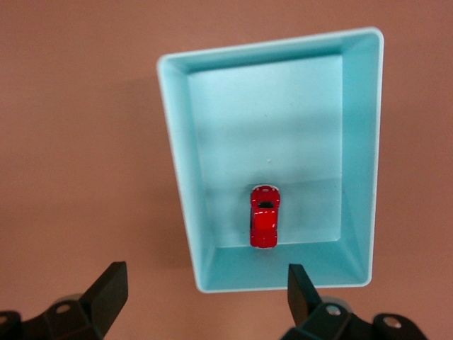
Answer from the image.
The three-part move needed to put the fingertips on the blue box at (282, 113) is 0.093 m to the right, 0.116 m up and 0.258 m forward.
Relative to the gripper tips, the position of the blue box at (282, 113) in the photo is higher.
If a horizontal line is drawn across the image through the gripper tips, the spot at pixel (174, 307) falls below it.
